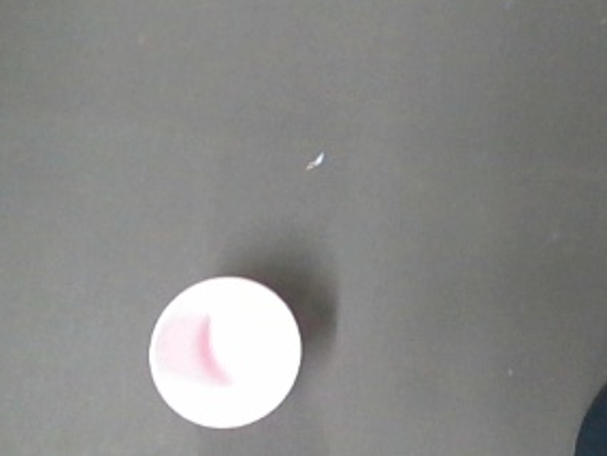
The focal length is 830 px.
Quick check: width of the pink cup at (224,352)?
77 millimetres.
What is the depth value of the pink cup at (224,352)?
460 millimetres.
